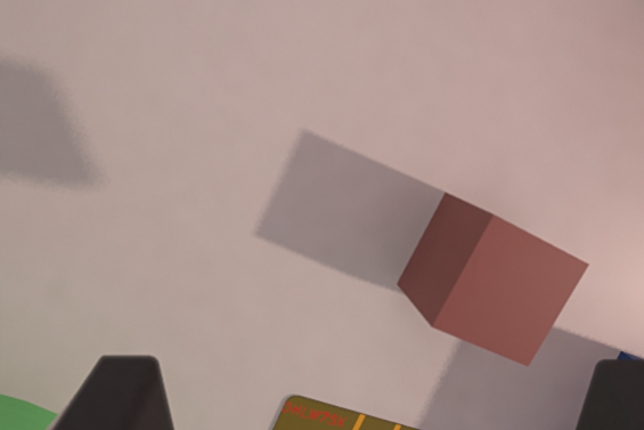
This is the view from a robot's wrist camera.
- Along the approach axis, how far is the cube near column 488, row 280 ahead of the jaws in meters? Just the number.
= 0.040
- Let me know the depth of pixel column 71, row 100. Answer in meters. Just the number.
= 0.112
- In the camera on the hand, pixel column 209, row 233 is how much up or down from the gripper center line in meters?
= 0.003 up
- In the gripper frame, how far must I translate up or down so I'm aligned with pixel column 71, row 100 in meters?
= 0.036 up
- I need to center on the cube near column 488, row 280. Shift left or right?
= right
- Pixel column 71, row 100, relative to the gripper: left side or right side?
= left
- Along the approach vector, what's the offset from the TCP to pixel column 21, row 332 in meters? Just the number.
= 0.042
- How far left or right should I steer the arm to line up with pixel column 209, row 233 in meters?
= 0.041 left
